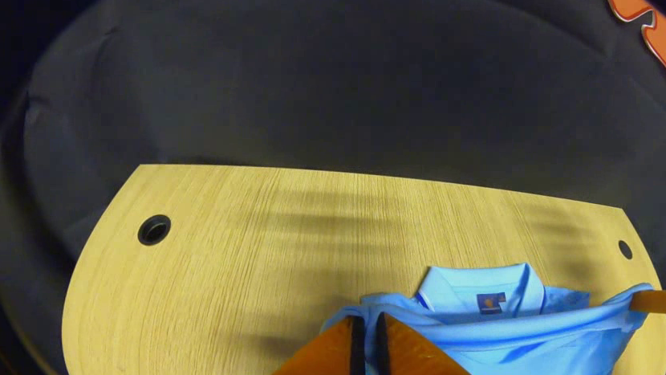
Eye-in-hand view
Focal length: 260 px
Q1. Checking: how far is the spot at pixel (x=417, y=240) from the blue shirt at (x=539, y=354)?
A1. 22.8 cm.

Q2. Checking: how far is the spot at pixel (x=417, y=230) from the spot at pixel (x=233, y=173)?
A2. 30.3 cm.

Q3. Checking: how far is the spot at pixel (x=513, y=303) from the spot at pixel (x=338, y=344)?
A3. 24.6 cm.

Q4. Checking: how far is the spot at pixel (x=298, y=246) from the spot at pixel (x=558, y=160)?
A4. 41.8 cm.

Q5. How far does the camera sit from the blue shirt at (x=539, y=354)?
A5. 14.7 cm.

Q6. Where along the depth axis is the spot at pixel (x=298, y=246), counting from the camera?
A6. 29.6 cm.

